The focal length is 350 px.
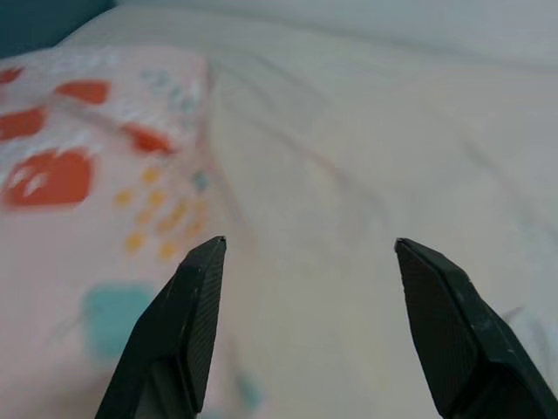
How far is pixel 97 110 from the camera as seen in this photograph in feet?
1.17

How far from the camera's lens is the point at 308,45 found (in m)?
0.81

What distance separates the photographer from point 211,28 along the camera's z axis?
83.5 centimetres

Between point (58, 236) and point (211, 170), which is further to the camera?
point (211, 170)

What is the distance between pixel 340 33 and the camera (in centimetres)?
86.2

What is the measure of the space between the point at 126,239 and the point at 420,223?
0.36 meters

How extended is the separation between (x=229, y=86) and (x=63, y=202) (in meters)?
0.46

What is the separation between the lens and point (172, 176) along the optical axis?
14.19 inches

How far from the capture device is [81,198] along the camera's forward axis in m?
0.29

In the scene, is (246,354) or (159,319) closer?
(159,319)

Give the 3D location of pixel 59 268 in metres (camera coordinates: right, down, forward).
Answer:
(-0.156, 0.045, 0.250)

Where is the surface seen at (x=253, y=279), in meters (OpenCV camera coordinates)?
(-0.031, 0.085, 0.405)

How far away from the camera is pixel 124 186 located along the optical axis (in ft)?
1.02

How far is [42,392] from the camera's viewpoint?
0.21 m

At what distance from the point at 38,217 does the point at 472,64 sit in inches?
35.58

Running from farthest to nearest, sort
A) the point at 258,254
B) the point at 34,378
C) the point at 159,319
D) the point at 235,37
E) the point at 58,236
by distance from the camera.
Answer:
the point at 235,37 > the point at 258,254 > the point at 58,236 > the point at 34,378 > the point at 159,319

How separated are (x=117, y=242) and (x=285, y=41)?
2.270 feet

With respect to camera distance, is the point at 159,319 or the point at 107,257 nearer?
the point at 159,319

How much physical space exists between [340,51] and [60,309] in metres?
0.77

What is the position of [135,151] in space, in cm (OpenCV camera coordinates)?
(-14.2, -5.2, 34.9)

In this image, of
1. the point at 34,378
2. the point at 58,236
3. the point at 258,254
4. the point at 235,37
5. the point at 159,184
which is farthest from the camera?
the point at 235,37

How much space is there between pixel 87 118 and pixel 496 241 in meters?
0.50

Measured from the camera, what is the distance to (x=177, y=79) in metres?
0.44
